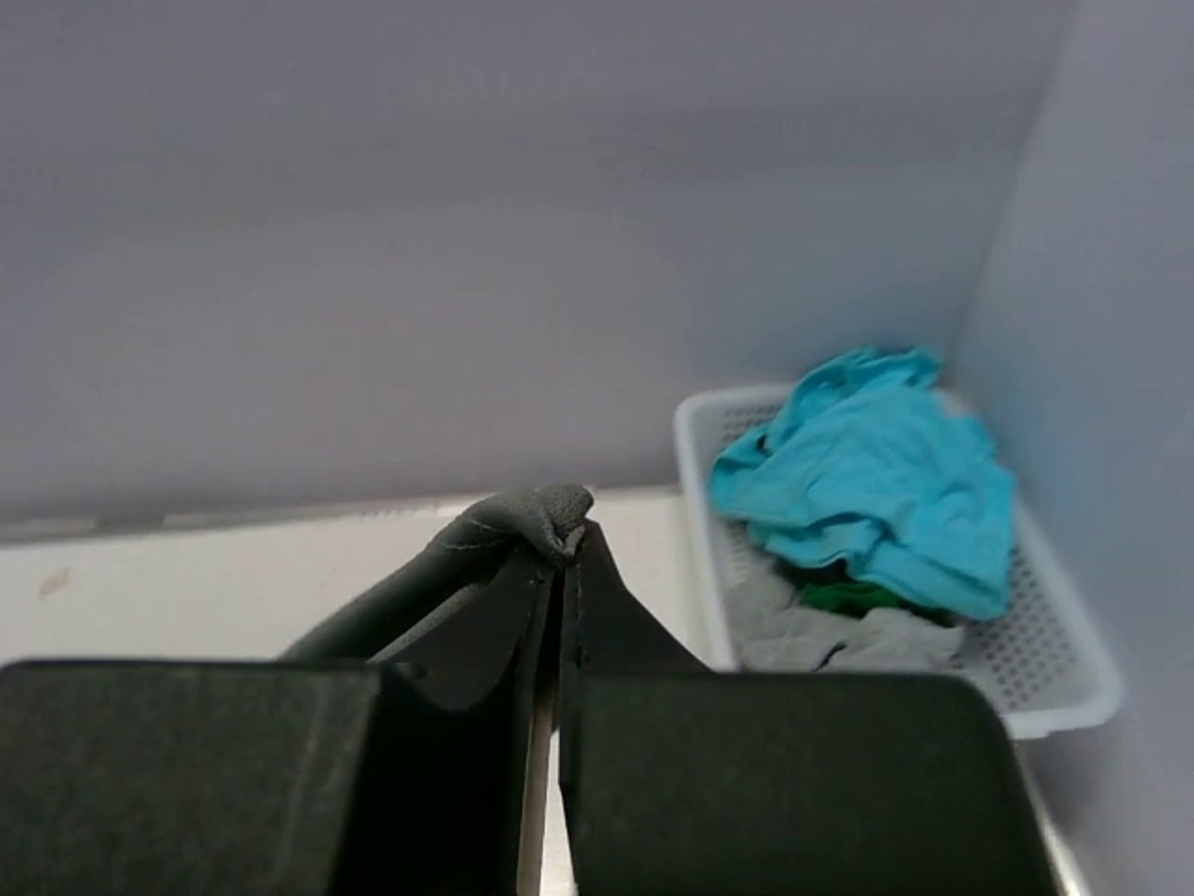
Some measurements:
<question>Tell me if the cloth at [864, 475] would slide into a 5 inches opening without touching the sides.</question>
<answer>nope</answer>
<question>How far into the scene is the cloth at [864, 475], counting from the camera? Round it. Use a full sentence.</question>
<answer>The cloth at [864, 475] has a depth from the camera of 59 centimeters.</answer>
